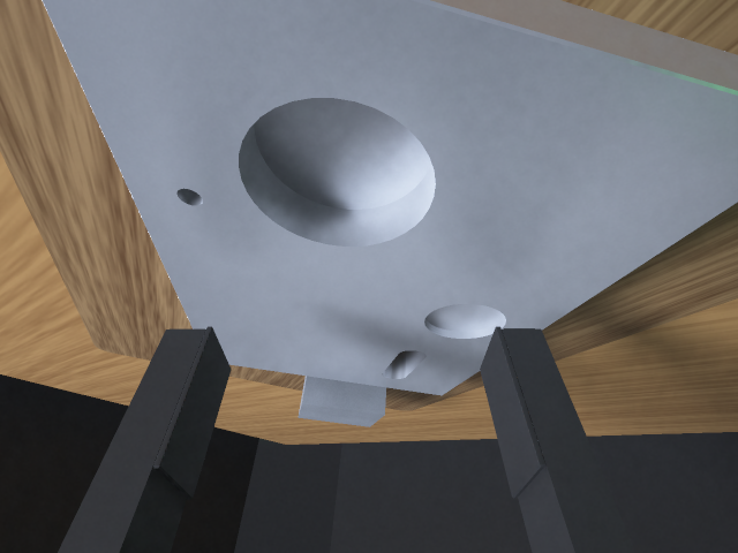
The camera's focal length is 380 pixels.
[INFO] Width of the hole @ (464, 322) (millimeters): 32
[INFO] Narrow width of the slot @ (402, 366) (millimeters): 14
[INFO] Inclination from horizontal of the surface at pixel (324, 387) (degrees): 90
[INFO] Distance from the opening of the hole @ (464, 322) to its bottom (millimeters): 3
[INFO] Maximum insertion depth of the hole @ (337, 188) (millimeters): 15
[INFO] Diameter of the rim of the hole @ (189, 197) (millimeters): 7
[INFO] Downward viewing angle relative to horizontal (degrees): 32
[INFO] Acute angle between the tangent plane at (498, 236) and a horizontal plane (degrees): 0
